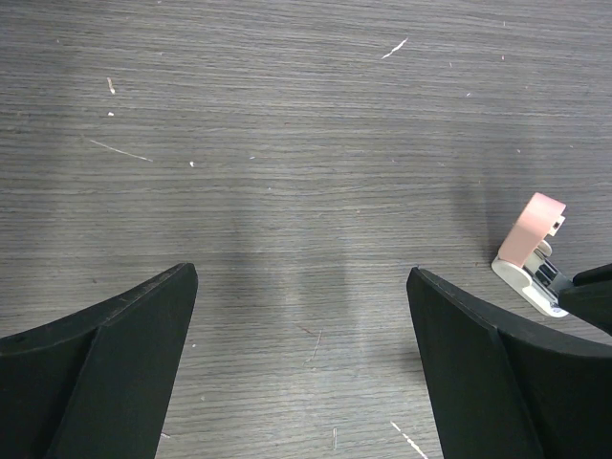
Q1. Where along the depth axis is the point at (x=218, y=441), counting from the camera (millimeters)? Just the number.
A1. 212

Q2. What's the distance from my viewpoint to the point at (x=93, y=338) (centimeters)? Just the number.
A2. 7.8

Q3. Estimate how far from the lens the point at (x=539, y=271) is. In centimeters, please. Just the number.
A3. 23.6

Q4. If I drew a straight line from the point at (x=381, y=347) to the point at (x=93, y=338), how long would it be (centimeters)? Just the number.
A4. 18.7

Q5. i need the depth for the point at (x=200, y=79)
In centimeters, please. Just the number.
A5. 23.4

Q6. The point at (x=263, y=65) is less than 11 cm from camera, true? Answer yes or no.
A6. No.

